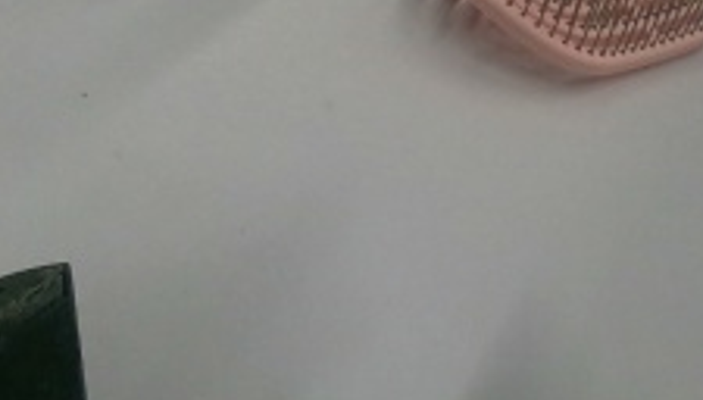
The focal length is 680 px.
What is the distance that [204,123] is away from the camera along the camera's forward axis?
18.6cm

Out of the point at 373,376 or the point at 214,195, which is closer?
the point at 373,376

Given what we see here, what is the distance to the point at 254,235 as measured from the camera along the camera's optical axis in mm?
165

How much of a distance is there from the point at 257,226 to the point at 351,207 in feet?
0.081

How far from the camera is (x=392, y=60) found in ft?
0.707

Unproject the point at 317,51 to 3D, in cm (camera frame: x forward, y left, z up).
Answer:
(21.3, 1.1, 4.6)

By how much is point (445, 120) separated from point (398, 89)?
0.058 feet

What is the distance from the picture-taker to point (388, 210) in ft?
0.577

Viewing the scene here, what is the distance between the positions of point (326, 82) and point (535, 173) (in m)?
0.066

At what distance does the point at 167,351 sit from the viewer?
142 millimetres

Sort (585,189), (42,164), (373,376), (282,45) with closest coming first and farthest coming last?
(373,376) < (42,164) < (585,189) < (282,45)

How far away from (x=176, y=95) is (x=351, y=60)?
55mm

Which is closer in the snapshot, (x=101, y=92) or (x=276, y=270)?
(x=276, y=270)

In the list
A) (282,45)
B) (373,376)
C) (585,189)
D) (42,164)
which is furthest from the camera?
(282,45)

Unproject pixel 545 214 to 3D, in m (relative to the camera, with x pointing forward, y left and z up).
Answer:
(0.183, -0.052, -0.004)

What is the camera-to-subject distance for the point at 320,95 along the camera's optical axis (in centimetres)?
20.0

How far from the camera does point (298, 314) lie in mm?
152

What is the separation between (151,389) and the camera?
0.448 feet

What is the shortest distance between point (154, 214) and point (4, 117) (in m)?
0.051

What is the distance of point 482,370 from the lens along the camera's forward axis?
0.491ft

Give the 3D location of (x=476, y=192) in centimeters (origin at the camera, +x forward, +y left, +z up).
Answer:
(18.4, -3.4, 0.2)

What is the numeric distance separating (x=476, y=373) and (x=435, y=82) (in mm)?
97

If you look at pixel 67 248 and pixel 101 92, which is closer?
pixel 67 248
